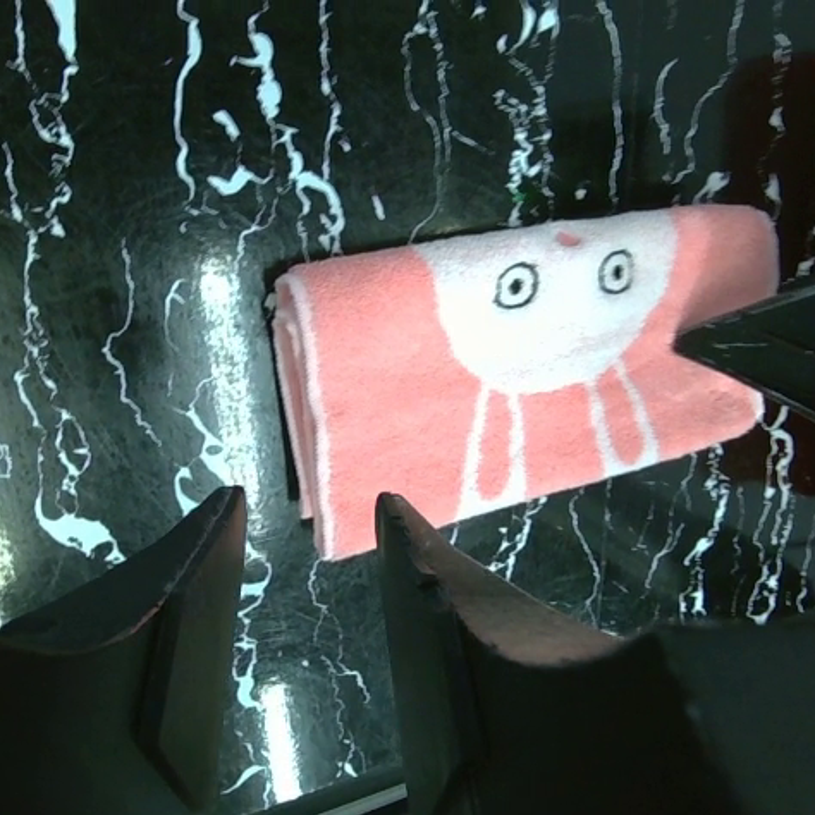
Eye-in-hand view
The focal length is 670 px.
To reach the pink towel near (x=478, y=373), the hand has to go right.
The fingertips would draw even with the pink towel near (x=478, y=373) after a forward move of 4.8 inches.
